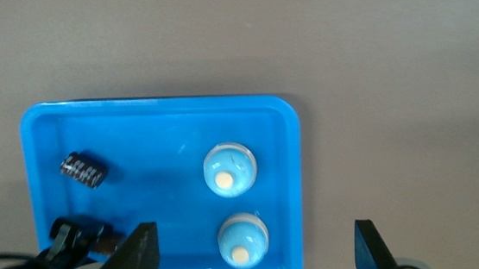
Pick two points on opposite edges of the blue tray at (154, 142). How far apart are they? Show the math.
Physical size: about 32.5 cm
Edges: (32, 203), (300, 197)
Apparent size = sqrt((300 - 32)^2 + (203 - 197)^2) = 268 px
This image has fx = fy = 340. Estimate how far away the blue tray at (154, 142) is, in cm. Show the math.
Depth = focal length * physical size / apparent size = 340 * 32.5 / 268 = 41.2 cm
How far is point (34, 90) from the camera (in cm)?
41.4
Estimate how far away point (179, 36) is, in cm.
39.5
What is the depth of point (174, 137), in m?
0.41
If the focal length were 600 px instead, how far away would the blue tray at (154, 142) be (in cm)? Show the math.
Depth = focal length * physical size / apparent size = 600 * 32.5 / 268 = 72.8 cm
